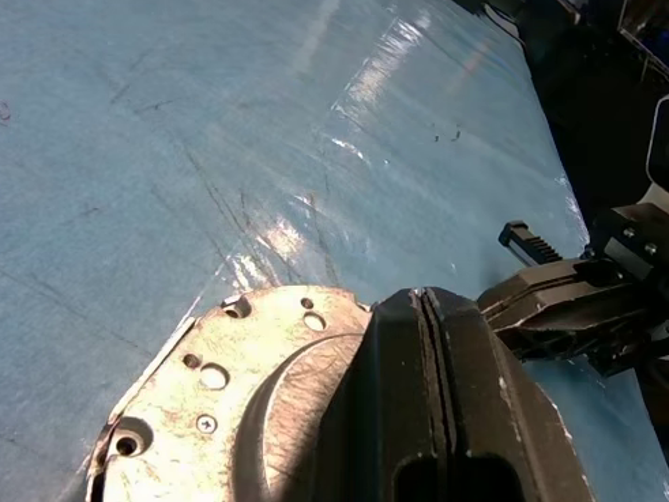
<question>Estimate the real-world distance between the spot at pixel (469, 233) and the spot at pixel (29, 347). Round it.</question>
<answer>20 cm</answer>
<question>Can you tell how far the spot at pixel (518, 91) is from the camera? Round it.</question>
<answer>52 cm</answer>
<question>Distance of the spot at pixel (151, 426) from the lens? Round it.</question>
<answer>9 cm</answer>
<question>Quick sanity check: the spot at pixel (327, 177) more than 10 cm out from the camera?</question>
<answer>yes</answer>
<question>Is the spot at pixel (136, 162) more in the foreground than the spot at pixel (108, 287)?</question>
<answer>no</answer>
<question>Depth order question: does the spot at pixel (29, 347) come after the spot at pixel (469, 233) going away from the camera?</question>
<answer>no</answer>
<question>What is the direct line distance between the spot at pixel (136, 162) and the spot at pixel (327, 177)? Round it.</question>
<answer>8 cm</answer>
